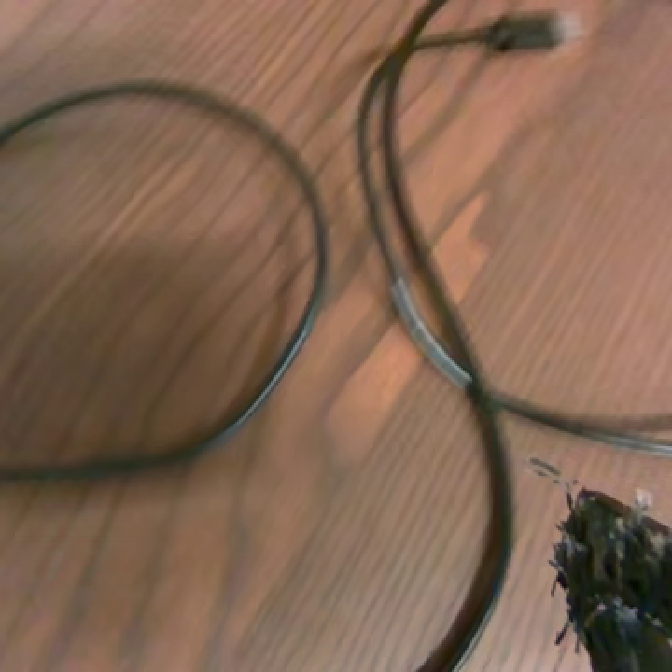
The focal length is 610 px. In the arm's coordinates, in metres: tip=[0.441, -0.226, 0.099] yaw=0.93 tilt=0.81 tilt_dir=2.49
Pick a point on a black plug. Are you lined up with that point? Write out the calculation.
Black plug: at (534, 30)
Spot straight below the gripper: (246, 564)
Offset right in the image ≈ 0.127 m
Offset up in the image ≈ 0.222 m
Image right, in the arm's axes = (cos(yaw), sin(yaw)) = (cos(0.93), sin(0.93)) = (0.598, 0.802)
Image up, in the arm's axes = (-sin(yaw), cos(yaw)) = (-0.802, 0.598)
Move = offset right · image right + offset up · image up = 0.127 · (0.598, 0.802) + 0.222 · (-0.802, 0.598) = (-0.102, 0.235) m
Target = tip + move = (0.441, -0.226) + (-0.102, 0.235) = (0.339, 0.009) m
Distance to move = √((-0.102)² + 0.235²) = 0.256 m
Lined up (within 0.02 m)? 0.256 ≥ 0.02, so no
